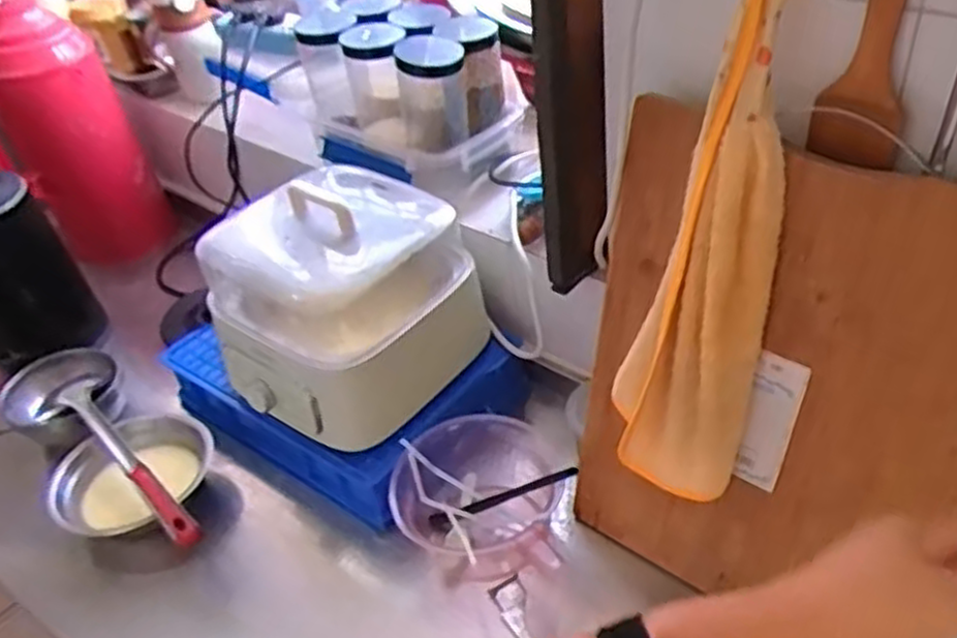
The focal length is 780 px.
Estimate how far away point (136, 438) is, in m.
0.818
